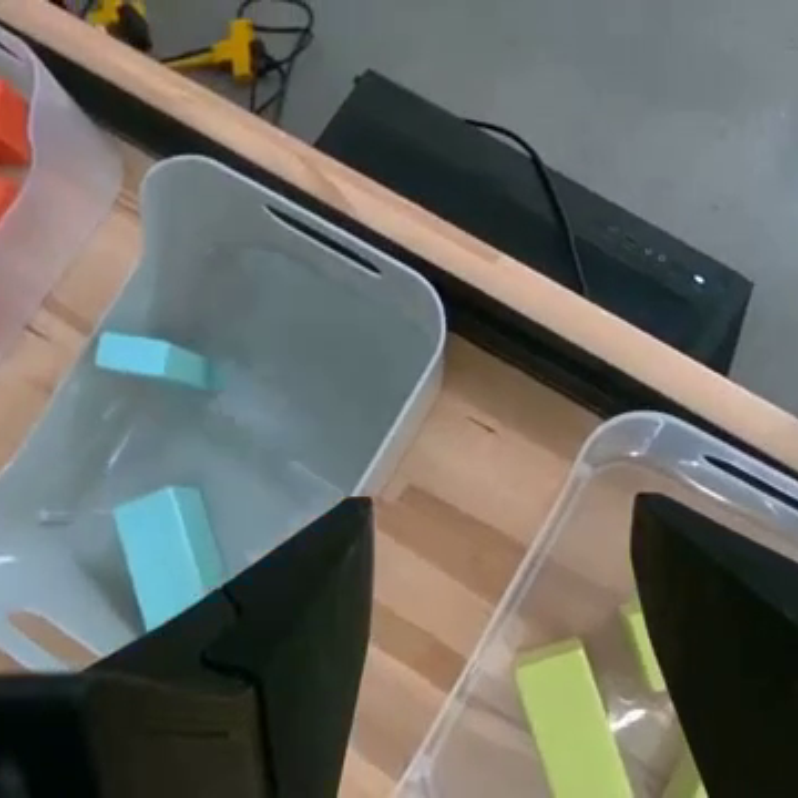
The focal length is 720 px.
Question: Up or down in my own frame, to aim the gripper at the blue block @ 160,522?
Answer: down

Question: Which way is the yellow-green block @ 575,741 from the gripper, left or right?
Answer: right

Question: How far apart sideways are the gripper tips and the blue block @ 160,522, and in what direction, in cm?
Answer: left: 13.3 cm

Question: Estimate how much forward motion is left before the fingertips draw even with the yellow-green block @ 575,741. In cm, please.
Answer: 11.9 cm

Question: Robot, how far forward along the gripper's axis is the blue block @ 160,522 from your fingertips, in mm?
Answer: 175 mm

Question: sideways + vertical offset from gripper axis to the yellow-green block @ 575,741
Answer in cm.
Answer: right: 4.1 cm / down: 16.7 cm

